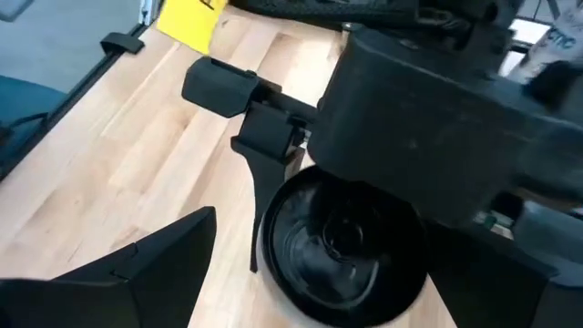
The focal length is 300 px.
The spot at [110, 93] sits 0.395 m from the camera.
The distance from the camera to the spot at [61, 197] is 0.314 m.
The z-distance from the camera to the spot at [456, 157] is 0.064 m.
